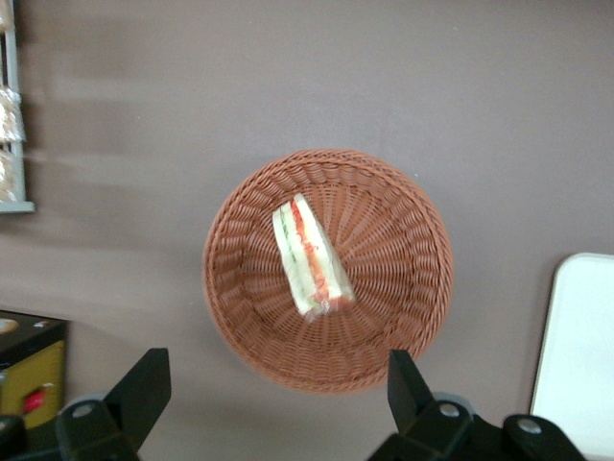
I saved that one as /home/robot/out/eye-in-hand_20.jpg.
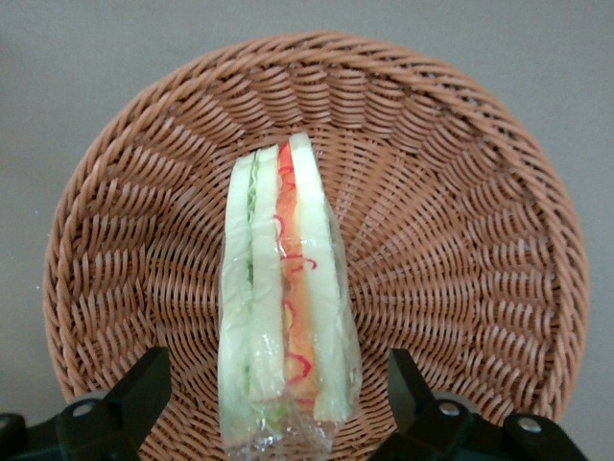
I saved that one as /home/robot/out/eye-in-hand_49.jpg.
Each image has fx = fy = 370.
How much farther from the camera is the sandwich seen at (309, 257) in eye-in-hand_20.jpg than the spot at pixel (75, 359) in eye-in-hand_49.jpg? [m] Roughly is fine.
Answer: 0.18
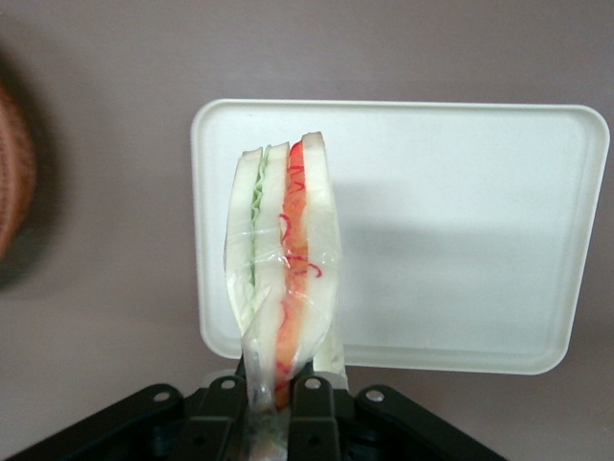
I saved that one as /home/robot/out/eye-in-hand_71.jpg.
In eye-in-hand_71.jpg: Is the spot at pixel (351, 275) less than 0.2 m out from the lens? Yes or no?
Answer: No
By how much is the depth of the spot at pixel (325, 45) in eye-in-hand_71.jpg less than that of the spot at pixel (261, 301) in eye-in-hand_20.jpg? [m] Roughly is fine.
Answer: 0.15
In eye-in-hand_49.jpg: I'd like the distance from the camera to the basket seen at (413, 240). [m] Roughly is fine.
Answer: 0.23
